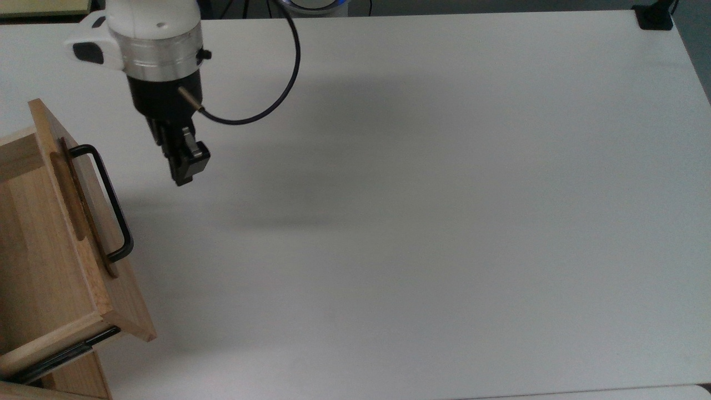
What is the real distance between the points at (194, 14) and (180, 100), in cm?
9.4
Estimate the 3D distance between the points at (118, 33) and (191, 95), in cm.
9.6
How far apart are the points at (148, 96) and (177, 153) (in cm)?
9.8
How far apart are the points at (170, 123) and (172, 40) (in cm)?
11.3
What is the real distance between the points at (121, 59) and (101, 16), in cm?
5.7
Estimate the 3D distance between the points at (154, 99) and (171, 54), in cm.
6.2
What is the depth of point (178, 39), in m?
0.47
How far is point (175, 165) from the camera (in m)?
0.61
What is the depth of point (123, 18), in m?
0.45
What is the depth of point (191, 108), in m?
0.54
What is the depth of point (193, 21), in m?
0.48
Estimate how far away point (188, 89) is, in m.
0.52
